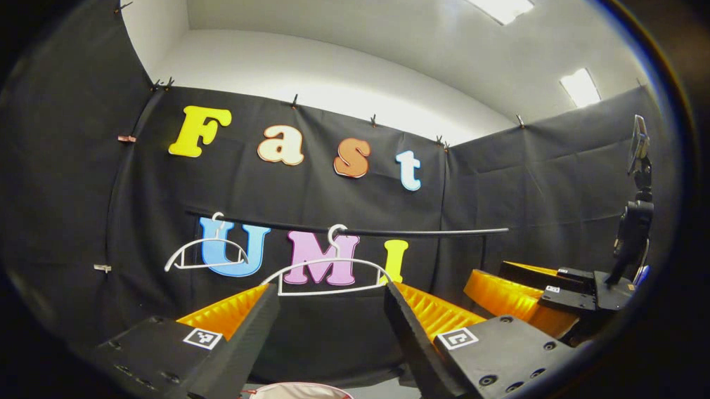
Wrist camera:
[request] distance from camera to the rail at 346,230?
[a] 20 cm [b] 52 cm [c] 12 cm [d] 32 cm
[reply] b
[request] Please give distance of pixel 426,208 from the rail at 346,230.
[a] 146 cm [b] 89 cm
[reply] b
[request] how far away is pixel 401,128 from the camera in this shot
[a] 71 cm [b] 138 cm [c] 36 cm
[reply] b
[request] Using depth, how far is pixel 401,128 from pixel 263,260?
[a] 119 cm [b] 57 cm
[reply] a
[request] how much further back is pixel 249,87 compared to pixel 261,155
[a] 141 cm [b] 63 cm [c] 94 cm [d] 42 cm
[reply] d
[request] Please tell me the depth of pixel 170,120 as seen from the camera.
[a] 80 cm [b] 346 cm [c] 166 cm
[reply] a
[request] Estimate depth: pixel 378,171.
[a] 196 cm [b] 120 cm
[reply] b
